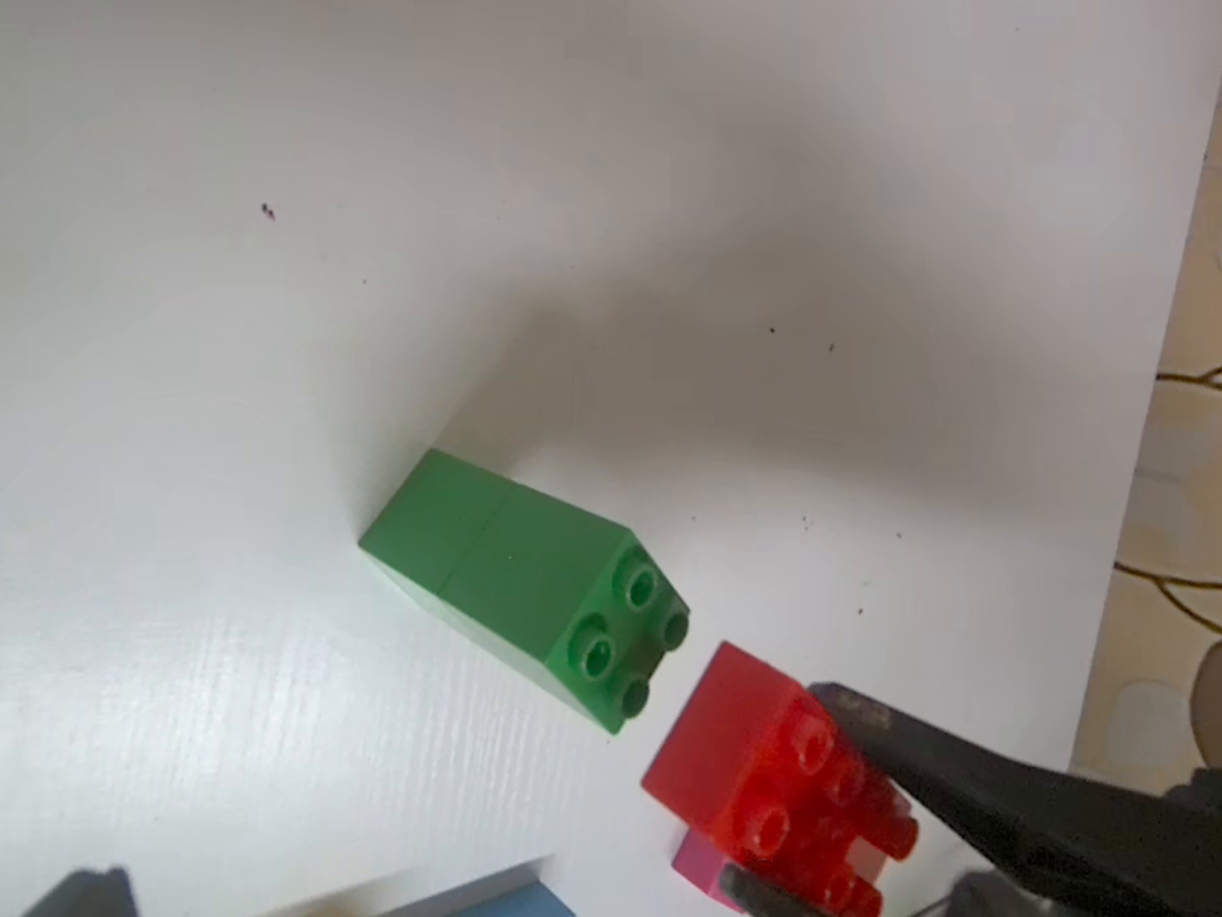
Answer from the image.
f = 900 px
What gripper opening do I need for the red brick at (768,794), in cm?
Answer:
3.2 centimetres.
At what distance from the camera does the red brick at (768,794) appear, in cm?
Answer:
18.0 centimetres.
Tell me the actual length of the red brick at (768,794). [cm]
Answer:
5.5 centimetres.
